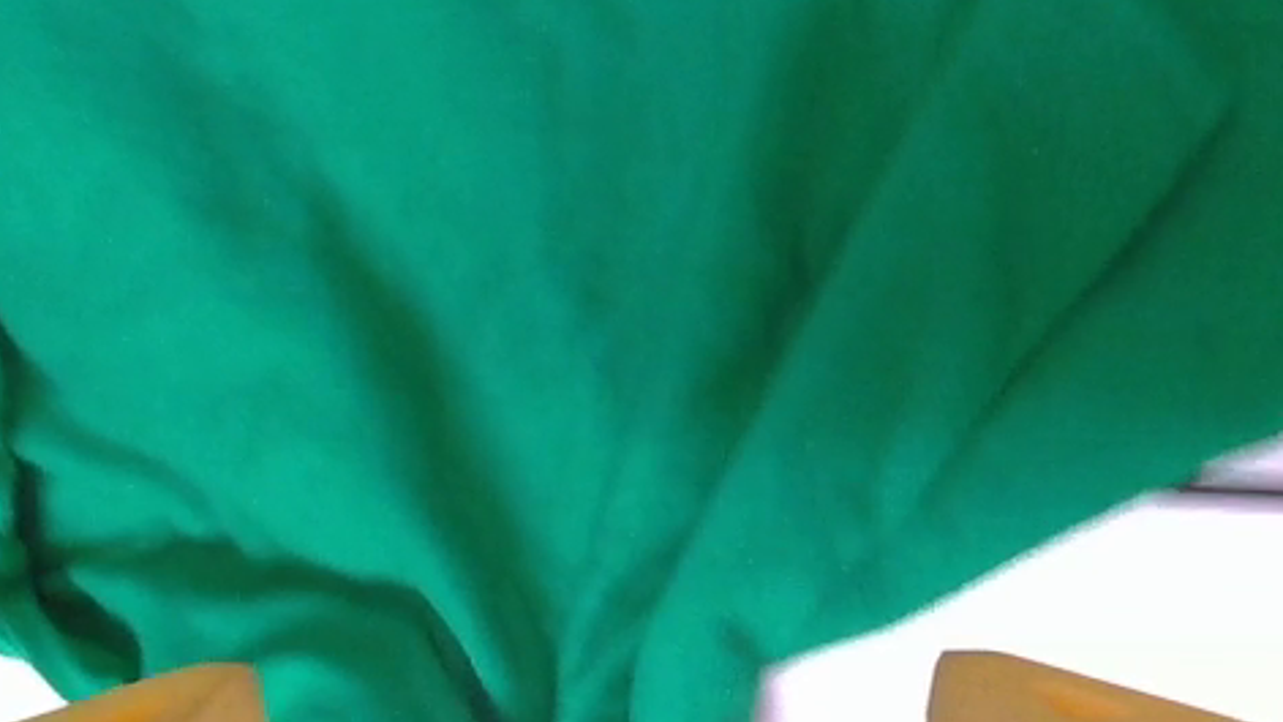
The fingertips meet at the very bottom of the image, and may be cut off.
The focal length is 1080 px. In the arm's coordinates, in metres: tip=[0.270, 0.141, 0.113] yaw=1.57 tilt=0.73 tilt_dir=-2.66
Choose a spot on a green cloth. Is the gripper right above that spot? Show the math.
Green cloth: pixel (480, 197)
Spot straight below the gripper: (817, 608)
Offset right in the picture ≈ -0.062 m
Offset up in the picture ≈ 0.079 m
Picture right, in the arm's axes = (cos(yaw), sin(yaw)) = (cos(1.57), sin(1.57)) = (0.001, 1.000)
Picture up, in the arm's axes = (-sin(yaw), cos(yaw)) = (-1.000, 0.001)
Move = offset right × picture right + offset up × picture up = -0.062 × (0.001, 1.000) + 0.079 × (-1.000, 0.001) = (-0.079, -0.062) m
Target = tip + move = (0.270, 0.141) + (-0.079, -0.062) = (0.191, 0.079) m
Distance to move = √((-0.079)² + (-0.062)²) = 0.100 m
Lined up (within 0.02 m)? 0.100 ≥ 0.02, so no
